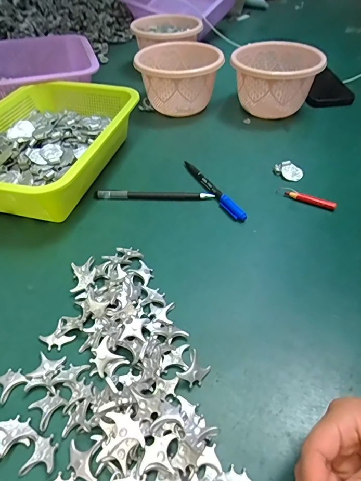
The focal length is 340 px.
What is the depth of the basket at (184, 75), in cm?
58.6
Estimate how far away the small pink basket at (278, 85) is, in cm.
57.7
